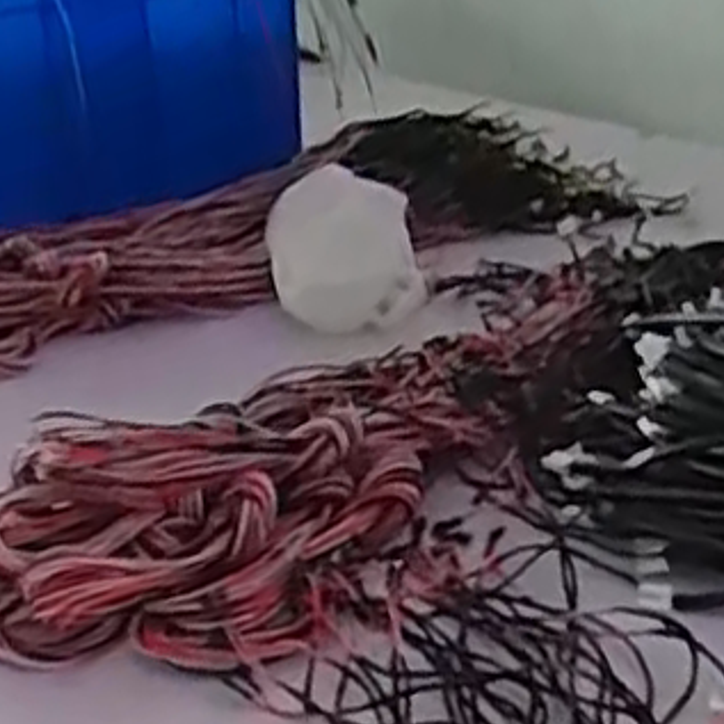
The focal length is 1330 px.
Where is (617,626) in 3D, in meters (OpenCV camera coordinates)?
(0.134, 0.138, 0.688)

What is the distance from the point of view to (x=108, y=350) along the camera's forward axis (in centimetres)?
114.0

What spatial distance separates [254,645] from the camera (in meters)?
0.69

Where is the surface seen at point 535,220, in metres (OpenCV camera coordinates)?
(0.177, -0.144, 1.376)

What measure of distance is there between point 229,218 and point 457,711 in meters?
0.75

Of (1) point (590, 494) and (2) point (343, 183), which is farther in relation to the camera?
(2) point (343, 183)

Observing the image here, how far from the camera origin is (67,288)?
1.13m

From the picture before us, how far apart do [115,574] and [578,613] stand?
0.25 metres

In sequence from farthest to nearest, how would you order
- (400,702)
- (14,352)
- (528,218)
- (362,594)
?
(528,218) → (14,352) → (362,594) → (400,702)

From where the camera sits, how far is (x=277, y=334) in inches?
45.62

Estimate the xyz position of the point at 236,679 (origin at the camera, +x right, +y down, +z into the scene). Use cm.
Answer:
(-6.5, 16.5, 68.2)

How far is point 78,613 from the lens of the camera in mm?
705

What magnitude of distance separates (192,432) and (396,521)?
0.446ft

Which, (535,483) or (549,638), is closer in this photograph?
(549,638)

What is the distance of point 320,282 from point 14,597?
0.47m

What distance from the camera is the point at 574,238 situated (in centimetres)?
125.8

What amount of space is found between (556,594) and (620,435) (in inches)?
5.71

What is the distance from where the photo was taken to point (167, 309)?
1175 mm

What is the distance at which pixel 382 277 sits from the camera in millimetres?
1114

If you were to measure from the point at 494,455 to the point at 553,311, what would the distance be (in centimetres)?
16.9

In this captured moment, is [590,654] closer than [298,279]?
Yes

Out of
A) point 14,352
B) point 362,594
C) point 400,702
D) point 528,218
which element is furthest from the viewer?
point 528,218

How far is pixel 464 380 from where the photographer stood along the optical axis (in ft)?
3.04
